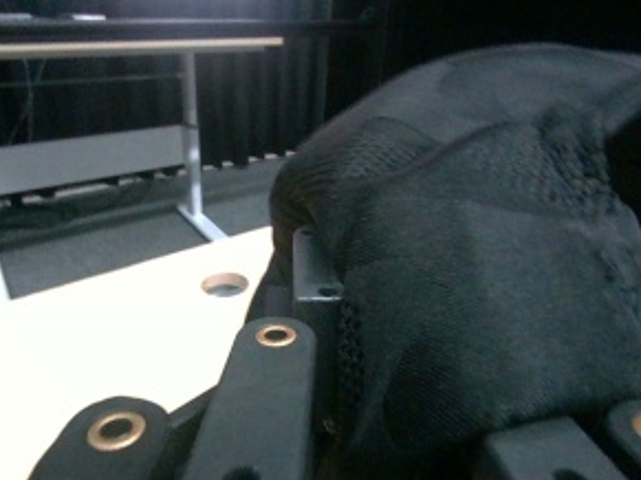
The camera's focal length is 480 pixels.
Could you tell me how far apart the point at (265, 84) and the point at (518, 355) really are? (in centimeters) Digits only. 250.9
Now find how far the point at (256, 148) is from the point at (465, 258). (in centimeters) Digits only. 255.3
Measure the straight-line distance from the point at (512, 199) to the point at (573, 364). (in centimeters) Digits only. 2.6
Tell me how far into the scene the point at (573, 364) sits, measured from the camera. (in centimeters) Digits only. 6.6
